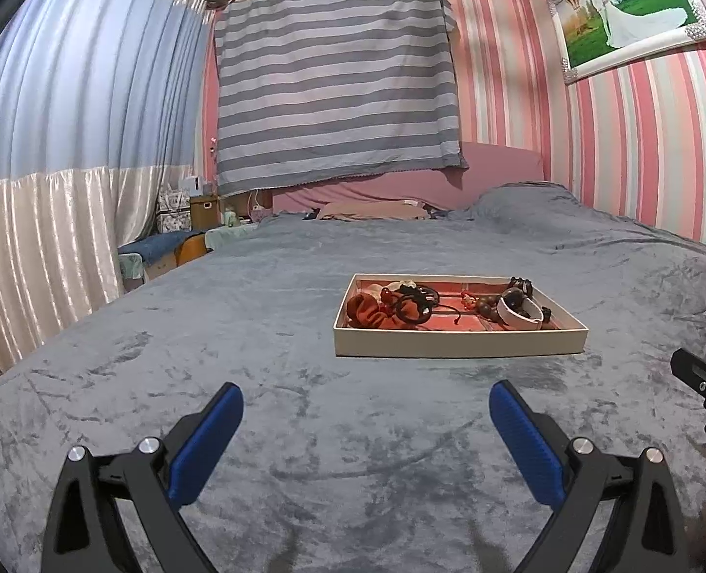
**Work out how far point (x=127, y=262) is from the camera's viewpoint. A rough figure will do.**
~1.36 meters

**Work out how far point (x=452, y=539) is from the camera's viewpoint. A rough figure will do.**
~0.12 meters

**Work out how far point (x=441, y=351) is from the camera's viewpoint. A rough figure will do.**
~0.33 meters

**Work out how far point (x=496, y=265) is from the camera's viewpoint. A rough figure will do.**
~0.73 meters

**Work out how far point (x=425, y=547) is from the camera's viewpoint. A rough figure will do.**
~0.12 meters

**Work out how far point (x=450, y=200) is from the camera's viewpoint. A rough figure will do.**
~1.92 meters

